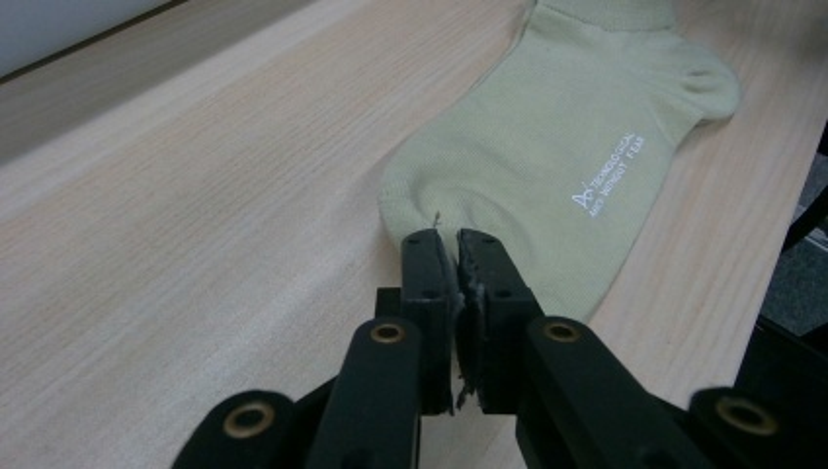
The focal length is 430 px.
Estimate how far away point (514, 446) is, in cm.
10.9
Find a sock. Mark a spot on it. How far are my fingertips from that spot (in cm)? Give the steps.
Where the fingertips would meet: pixel (450, 262), depth ~ 11.4 cm
Sock: pixel (534, 167), depth ~ 14.9 cm
Ahead = object depth - fingertip depth = 14.9 - 11.4 = 3.5 cm
Right of the fingertips ~ 3.2 cm
Down from the fingertips ~ -3.1 cm
Total distance = sqrt(ahead**2 + right**2 + down**2) = sqrt(3.5**2 + 3.2**2 + (-3.1)**2) = 5.7 cm
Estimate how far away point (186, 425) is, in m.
0.102
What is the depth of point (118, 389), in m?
0.103
